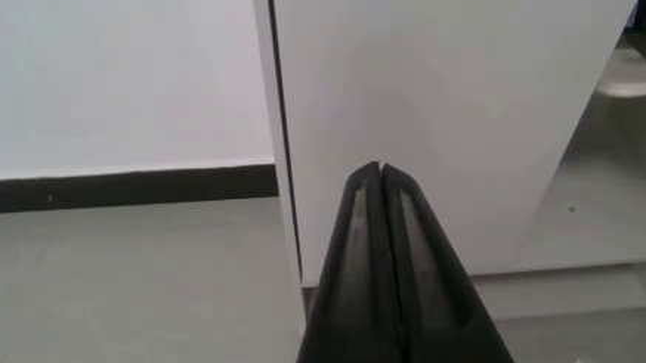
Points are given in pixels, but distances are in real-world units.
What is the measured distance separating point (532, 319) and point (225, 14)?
508 millimetres

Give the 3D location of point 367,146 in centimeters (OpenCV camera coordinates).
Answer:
(3.0, -2.4, 34.1)

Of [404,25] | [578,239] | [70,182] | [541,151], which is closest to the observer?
[404,25]

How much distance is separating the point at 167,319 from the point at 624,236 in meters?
0.530

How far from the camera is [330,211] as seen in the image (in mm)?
387

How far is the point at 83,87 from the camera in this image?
1.847 feet

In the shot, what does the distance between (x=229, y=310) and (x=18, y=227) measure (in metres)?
0.325

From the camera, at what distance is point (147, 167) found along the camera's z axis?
0.646 meters

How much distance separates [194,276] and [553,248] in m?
0.427

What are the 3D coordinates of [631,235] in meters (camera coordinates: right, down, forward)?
(0.333, 0.058, 0.504)

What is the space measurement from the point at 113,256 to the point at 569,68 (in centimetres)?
57.1

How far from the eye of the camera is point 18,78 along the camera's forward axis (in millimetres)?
551

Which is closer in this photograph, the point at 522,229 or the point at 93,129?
the point at 522,229

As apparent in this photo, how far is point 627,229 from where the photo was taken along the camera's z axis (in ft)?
1.665

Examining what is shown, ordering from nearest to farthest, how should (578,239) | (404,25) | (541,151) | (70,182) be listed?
1. (404,25)
2. (541,151)
3. (578,239)
4. (70,182)

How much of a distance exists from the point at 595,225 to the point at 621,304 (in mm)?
153

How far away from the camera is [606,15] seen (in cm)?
27.9

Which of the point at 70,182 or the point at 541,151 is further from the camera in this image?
the point at 70,182

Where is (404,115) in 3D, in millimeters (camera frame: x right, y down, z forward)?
(54, -44, 324)

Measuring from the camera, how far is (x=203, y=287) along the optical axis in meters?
0.605

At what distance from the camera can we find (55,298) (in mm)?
598

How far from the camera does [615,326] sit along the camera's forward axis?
0.576m
